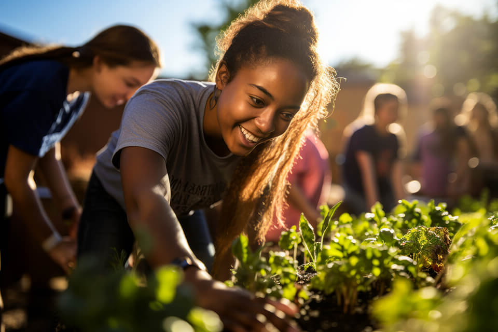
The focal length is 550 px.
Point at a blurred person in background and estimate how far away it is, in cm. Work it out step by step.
Pixel: (375, 151)
Endpoints: (365, 211), (385, 84)
Size in pixels = sqrt((385 - 365)^2 + (211 - 84)^2) = 129 px
Real size: about 74.0 cm
Distance from the camera = focal length * real size / size in pixels = 550 * 74.0 / 129 = 315.5 cm
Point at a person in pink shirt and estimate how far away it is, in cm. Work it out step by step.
Pixel: (305, 187)
Endpoints: (275, 243), (321, 142)
Size in pixels = sqrt((321 - 275)^2 + (243 - 142)^2) = 111 px
Real size: about 49.9 cm
Distance from the camera = focal length * real size / size in pixels = 550 * 49.9 / 111 = 247.3 cm
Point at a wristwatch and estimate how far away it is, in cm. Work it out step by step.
Pixel: (185, 263)
Endpoints: (172, 260), (205, 267)
Size in pixels = sqrt((205 - 172)^2 + (267 - 260)^2) = 34 px
Real size: about 6.2 cm
Distance from the camera = focal length * real size / size in pixels = 550 * 6.2 / 34 = 100.3 cm
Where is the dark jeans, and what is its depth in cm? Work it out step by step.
Pixel: (119, 233)
Endpoints: (80, 221), (211, 242)
Size in pixels = sqrt((211 - 80)^2 + (242 - 221)^2) = 133 px
Real size: about 38.6 cm
Distance from the camera = focal length * real size / size in pixels = 550 * 38.6 / 133 = 159.6 cm
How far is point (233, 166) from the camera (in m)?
1.569
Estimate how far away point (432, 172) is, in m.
3.767
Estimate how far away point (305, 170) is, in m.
2.475
